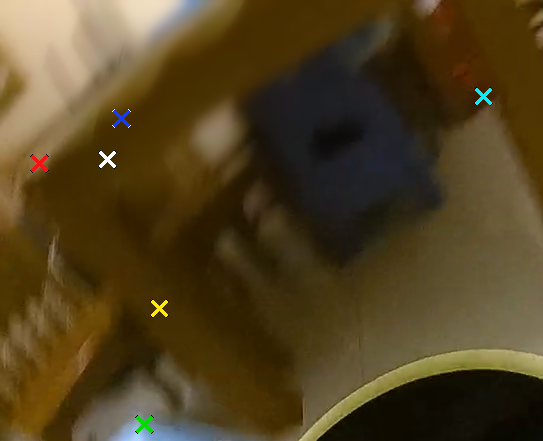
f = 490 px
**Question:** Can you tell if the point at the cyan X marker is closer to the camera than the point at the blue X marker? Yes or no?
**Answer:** no

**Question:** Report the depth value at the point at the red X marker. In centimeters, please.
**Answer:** 75.6 cm

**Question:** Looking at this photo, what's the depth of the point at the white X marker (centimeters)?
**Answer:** 75.0 cm

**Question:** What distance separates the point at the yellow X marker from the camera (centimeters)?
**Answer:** 86.4 cm

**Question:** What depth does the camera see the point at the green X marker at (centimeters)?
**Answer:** 41.8 cm

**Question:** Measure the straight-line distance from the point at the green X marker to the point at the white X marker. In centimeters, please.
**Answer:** 45.8 cm

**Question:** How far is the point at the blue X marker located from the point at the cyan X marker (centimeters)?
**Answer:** 162.0 cm

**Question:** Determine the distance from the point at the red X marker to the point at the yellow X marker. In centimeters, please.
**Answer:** 34.0 cm

